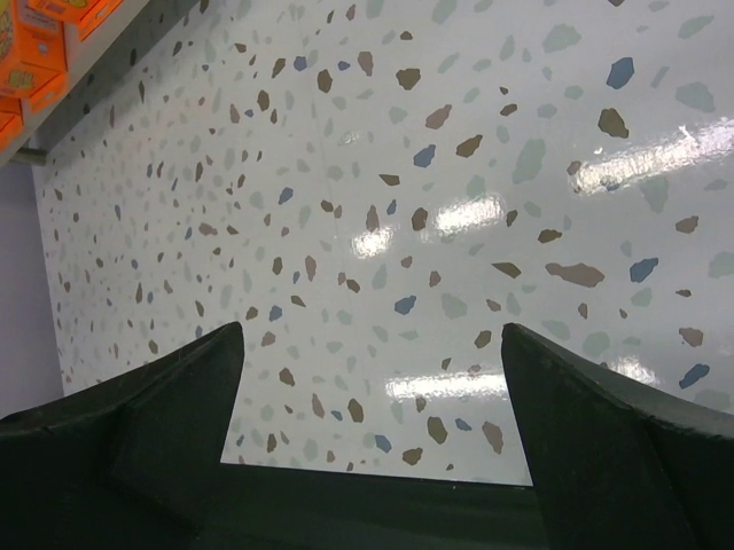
Find the depth of the spot at (x=373, y=76). (Unit: cm) around 32.3 cm
Find the depth of the spot at (x=412, y=374). (Unit: cm) around 31.8 cm
Find the depth of the spot at (x=476, y=359). (Unit: cm) around 28.9 cm
Find the depth of the spot at (x=624, y=521). (Unit: cm) around 7.7 cm
Find the depth of the spot at (x=546, y=21). (Unit: cm) around 25.2 cm
